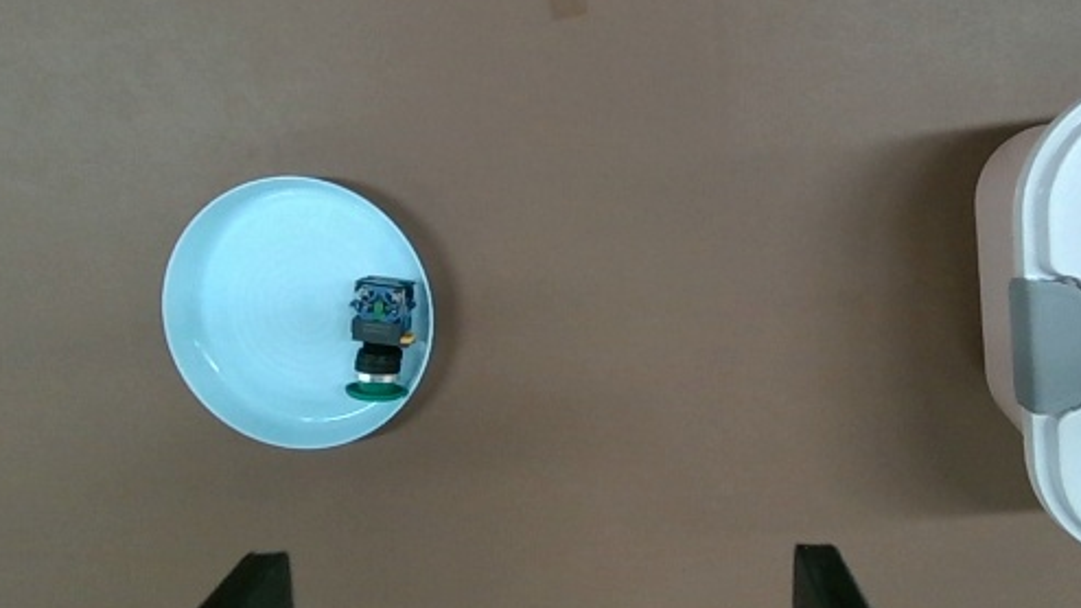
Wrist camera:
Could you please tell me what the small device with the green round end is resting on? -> A light blue plate
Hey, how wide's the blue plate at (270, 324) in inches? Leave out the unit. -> 7.2
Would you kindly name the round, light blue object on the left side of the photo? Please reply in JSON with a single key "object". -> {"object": "plate"}
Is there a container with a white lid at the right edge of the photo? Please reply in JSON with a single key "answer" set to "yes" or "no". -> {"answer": "yes"}
